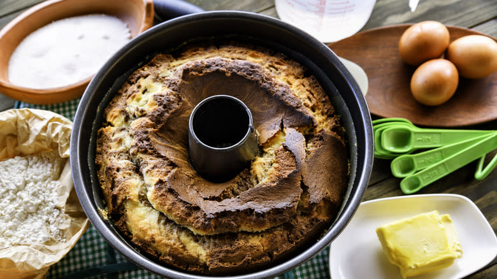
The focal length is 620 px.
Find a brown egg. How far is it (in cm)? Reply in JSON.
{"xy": [423, 42], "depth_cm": 61.9}
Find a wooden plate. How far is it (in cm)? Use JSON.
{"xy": [399, 76], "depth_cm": 64.7}
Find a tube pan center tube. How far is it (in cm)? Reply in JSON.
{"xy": [221, 137], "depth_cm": 53.9}
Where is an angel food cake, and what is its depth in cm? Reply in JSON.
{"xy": [243, 200], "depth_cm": 48.9}
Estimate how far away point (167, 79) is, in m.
0.528
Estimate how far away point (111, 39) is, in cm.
65.6
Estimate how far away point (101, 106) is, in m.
0.535
